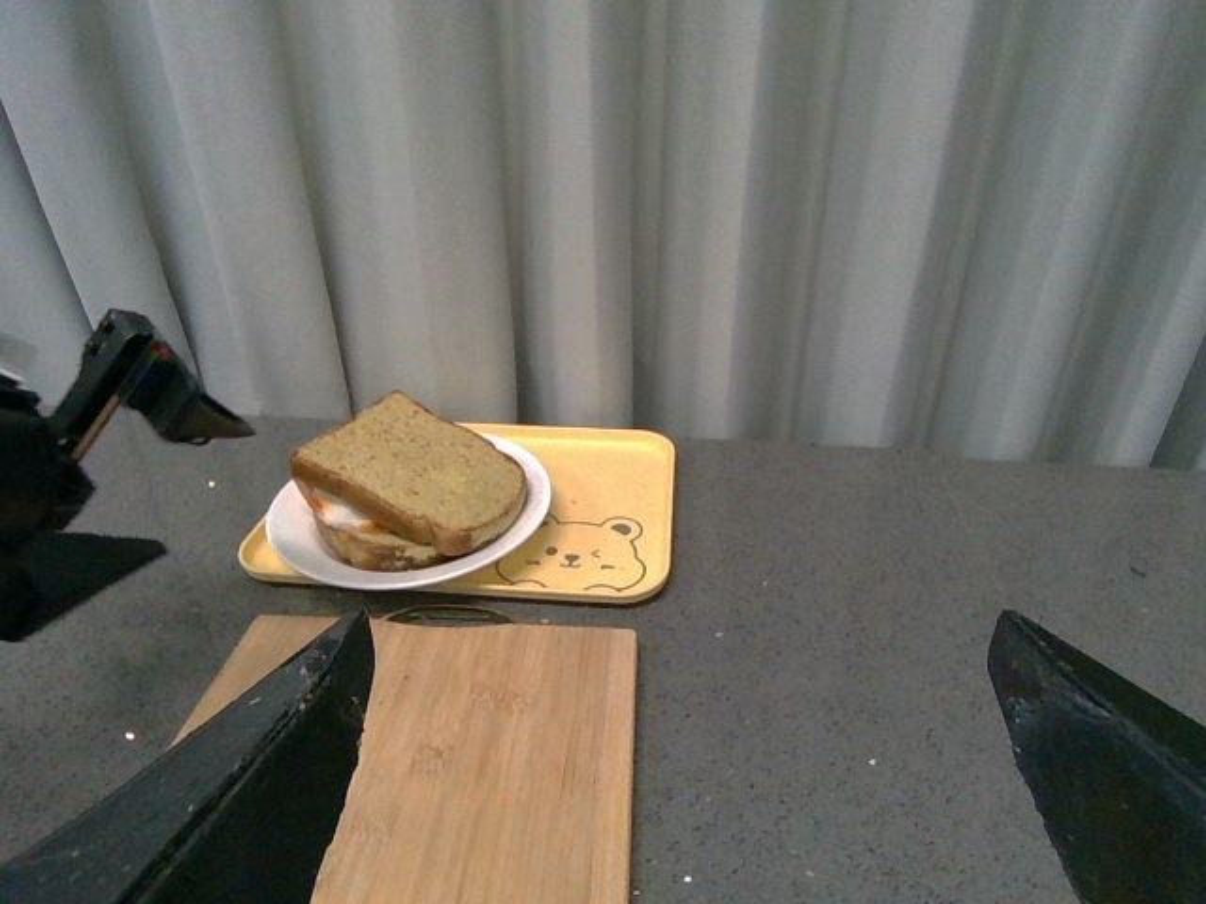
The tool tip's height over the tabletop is 26.9 cm.
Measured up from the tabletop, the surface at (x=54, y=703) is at 0.0 cm.
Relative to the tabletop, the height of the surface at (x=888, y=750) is 0.0 cm.
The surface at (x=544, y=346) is 8.6 cm above the tabletop.
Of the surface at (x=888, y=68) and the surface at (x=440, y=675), the surface at (x=440, y=675) is lower.
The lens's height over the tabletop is 33.8 cm.
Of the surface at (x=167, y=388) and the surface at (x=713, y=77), the surface at (x=167, y=388) is lower.
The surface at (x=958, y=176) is 23.8 cm above the tabletop.
